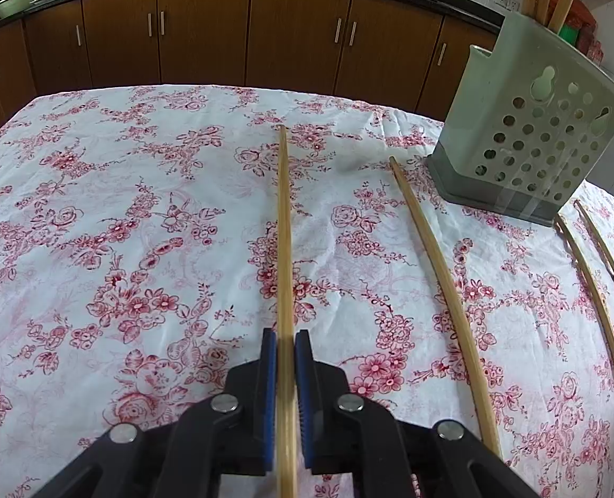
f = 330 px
- What's the distance to the point at 476,120 from the camera position in metres?
= 0.176
- Need depth of the point at 456,66 from the camera. Use metres.
= 1.117
- Determine whether the point at 409,298 is positioned at a distance of less than 0.1 m from the camera. (yes/no)
= no
- Between the point at 315,2 and the point at 99,108, which is at greater depth?
= point at 315,2
